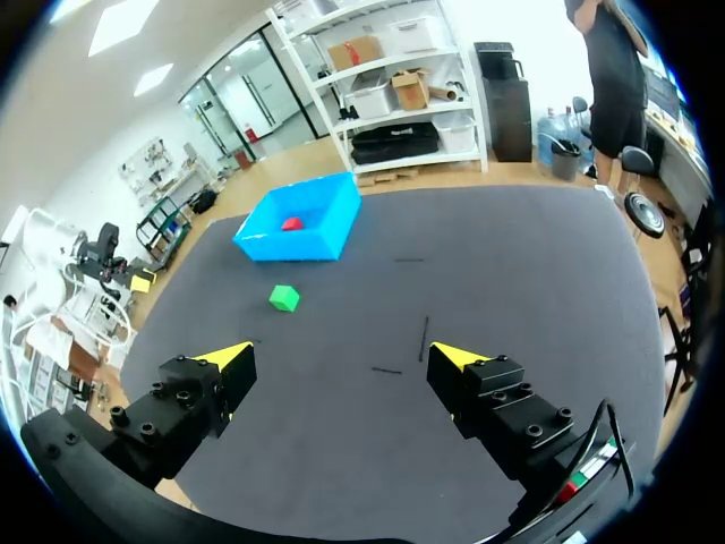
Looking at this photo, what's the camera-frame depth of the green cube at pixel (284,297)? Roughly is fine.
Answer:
I'd estimate 35 centimetres.
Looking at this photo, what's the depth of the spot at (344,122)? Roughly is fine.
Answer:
I'd estimate 163 centimetres.
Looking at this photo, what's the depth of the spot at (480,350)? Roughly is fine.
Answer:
I'd estimate 22 centimetres.
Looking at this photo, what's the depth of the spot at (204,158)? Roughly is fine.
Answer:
I'd estimate 368 centimetres.
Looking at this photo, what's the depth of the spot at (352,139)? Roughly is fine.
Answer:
I'd estimate 185 centimetres.
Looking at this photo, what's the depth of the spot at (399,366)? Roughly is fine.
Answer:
I'd estimate 25 centimetres.
